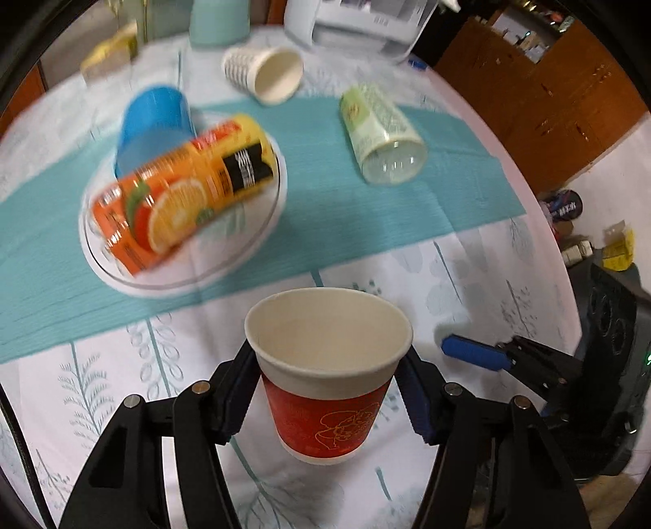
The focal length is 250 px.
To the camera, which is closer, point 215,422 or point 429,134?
point 215,422

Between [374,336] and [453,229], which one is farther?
[453,229]

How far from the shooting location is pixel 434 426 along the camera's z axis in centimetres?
6.1

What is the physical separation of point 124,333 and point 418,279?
0.771 ft

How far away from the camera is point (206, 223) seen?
17.1 cm

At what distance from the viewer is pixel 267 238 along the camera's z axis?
0.18 meters

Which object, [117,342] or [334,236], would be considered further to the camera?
[334,236]

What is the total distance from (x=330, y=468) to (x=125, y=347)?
165 mm

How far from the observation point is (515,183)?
13.54 inches

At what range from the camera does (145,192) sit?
4.19 inches

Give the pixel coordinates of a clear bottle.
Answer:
[383,135]

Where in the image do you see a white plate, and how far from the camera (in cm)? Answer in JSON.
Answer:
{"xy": [210, 254], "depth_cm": 16.5}

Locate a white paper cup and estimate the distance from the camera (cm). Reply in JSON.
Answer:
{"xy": [267, 72], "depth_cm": 19.9}

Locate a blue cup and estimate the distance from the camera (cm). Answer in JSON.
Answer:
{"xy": [155, 122], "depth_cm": 12.2}

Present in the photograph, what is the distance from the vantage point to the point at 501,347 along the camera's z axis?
15.1 cm

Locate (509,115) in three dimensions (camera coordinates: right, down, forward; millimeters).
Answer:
(1219, -1055, 1042)

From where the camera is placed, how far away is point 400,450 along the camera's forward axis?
0.503ft

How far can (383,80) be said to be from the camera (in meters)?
0.33

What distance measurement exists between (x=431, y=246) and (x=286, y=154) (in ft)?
0.53

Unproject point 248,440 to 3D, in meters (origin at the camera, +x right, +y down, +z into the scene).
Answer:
(-0.049, 0.106, 0.132)

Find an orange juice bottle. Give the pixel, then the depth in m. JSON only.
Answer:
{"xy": [183, 196], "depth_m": 0.121}

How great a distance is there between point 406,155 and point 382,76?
0.29m
